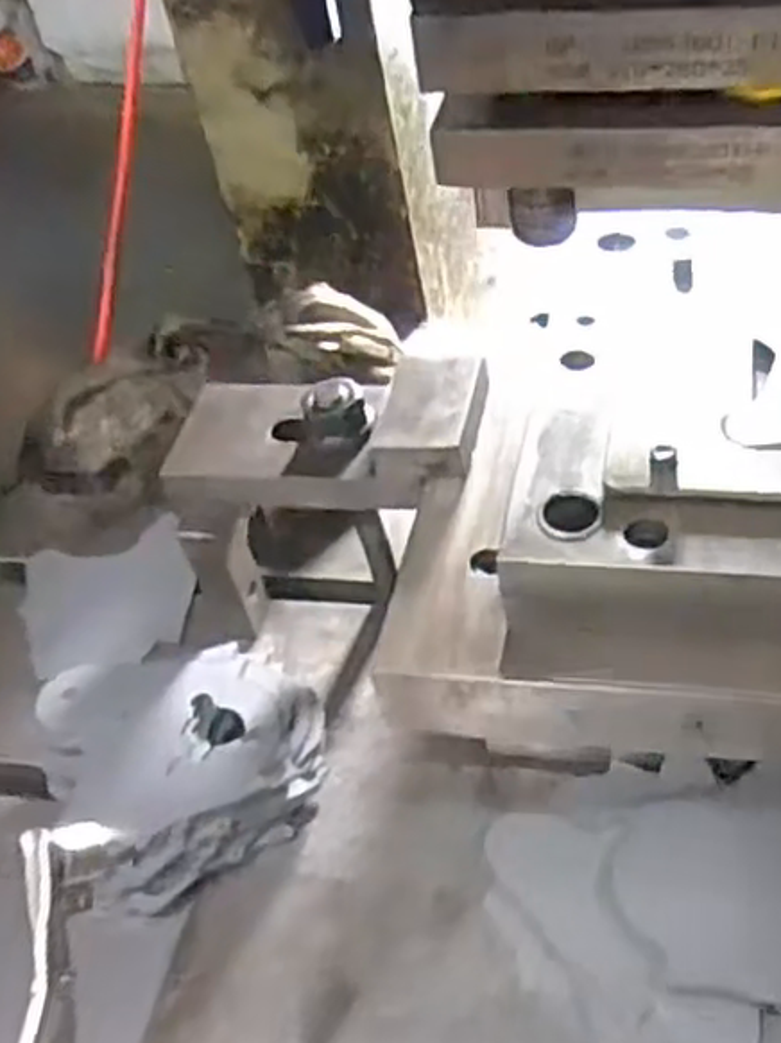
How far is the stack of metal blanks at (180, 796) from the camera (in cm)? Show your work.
Edge pixels: (34, 714), (324, 714)
Actual span ≈ 16.7 cm
Span in the image = 324 - 34 = 290 px
Focal length ≈ 1130 px
Depth = focal length · actual span / span in the image = 1130 · 16.7 / 290 = 65.1 cm
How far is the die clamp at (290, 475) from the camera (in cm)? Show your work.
Edge pixels: (175, 441), (478, 429)
Actual span ≈ 17.4 cm
Span in the image = √((478 - 175)² + (441 - 429)²) = 303 px
Depth = focal length · actual span / span in the image = 1130 · 17.4 / 303 = 64.9 cm
